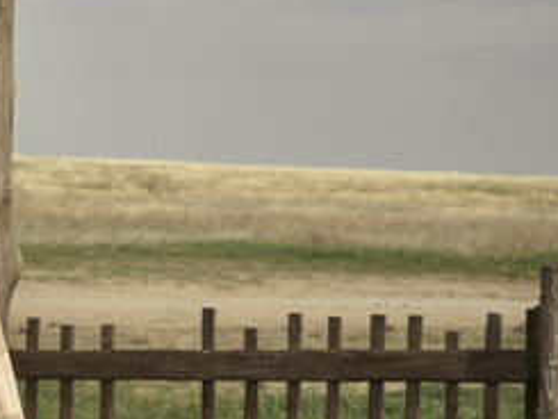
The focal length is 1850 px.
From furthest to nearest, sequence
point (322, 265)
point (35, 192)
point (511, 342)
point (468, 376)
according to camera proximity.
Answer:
point (35, 192) → point (322, 265) → point (511, 342) → point (468, 376)

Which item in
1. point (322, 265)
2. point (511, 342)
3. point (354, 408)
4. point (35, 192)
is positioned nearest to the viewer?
point (354, 408)

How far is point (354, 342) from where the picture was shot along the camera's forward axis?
59.0ft

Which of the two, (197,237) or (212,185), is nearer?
(197,237)

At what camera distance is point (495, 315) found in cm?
669

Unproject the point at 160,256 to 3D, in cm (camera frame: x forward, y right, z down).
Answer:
(2745, -175, 70)

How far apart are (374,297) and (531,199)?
19097 millimetres

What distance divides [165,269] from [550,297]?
19429mm

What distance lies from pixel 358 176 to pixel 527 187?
25.6 ft

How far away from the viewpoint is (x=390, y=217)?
35744 mm

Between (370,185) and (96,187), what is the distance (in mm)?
8376

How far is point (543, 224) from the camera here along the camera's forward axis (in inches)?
1353

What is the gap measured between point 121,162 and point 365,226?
62.9ft

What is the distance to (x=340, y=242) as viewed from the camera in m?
30.0

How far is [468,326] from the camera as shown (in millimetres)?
18901

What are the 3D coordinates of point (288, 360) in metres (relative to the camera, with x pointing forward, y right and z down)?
(6.71, 0.03, 0.54)

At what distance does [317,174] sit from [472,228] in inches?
758

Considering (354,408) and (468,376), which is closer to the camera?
(468,376)

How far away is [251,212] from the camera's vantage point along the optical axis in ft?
118

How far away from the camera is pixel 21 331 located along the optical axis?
1676 cm

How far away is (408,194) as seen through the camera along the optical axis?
43.6m

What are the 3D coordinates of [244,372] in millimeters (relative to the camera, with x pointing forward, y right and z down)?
(6759, -126, 588)
